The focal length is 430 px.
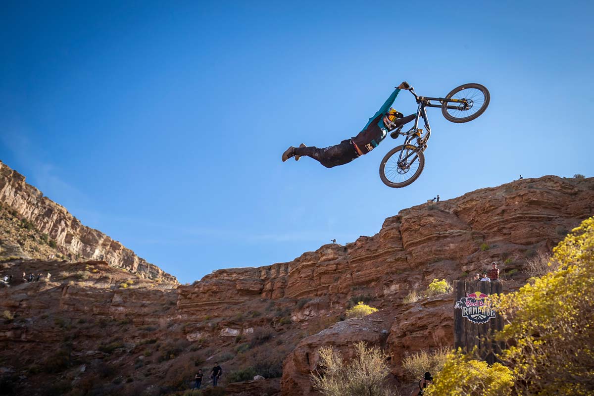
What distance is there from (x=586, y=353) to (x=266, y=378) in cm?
1606

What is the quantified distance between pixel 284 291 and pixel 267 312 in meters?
4.54

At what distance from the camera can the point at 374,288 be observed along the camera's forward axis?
3406 cm

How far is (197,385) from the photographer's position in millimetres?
22609

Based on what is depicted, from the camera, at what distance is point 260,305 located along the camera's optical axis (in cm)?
4034

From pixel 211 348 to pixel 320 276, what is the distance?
11.3m

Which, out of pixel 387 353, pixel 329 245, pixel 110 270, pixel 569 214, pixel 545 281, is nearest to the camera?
pixel 545 281

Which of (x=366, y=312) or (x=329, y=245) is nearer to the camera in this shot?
(x=366, y=312)

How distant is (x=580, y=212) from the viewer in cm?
3042

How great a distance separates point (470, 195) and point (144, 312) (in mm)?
34492

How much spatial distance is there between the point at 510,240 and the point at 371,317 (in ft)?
52.1

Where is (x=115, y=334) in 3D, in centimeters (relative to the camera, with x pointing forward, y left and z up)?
(4191, 1781, -1339)

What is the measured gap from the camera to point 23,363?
35.5 m

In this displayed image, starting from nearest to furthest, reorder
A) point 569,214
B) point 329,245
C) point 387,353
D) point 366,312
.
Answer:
point 387,353
point 366,312
point 569,214
point 329,245

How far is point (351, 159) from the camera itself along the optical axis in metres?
10.1

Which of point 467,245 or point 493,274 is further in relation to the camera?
point 467,245

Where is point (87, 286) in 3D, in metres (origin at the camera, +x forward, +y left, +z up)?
(48.22, 23.63, -10.04)

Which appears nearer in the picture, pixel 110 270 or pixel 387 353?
pixel 387 353

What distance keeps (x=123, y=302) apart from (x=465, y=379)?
45089 mm

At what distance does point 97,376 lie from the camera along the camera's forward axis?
32406 millimetres

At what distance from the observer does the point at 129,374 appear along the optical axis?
3272cm

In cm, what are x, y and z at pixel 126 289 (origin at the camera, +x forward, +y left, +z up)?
(4819, 1920, -1037)

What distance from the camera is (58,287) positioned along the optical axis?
156 feet
